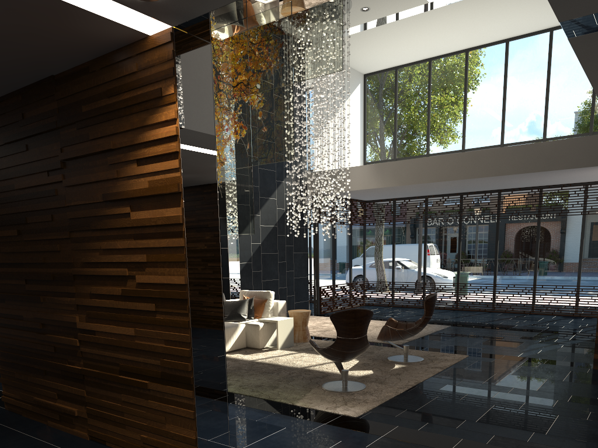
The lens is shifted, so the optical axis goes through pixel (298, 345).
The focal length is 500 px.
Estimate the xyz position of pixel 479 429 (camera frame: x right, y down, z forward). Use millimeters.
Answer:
(1515, 714, 4236)

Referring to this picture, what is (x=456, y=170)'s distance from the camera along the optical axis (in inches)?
381

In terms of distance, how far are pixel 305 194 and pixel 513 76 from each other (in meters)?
5.42

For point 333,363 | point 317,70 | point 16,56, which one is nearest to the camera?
point 16,56

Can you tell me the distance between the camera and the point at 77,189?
12.2 ft

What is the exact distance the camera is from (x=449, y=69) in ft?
38.3

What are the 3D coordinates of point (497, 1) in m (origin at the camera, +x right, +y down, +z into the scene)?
(3.64, -6.29, 9.21)

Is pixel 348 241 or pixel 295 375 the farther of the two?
pixel 348 241

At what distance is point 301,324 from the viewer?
838 centimetres

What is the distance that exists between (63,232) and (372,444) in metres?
2.91

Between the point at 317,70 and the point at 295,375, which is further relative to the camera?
the point at 295,375

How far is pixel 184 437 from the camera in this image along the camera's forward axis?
3.43 metres

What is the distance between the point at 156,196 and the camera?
3224 millimetres

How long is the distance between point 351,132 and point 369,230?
2478 millimetres

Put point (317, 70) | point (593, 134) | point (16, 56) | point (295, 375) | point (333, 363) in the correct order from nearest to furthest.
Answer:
point (16, 56)
point (317, 70)
point (295, 375)
point (333, 363)
point (593, 134)

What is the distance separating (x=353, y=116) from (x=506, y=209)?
4459 mm

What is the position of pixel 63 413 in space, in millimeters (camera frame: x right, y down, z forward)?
(-2049, 596, 4379)

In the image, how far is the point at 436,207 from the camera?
40.5 ft

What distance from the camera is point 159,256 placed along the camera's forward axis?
129 inches

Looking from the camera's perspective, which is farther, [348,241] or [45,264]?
[348,241]

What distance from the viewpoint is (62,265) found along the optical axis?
4005 millimetres

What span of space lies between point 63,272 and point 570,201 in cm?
1041

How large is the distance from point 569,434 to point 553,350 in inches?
148
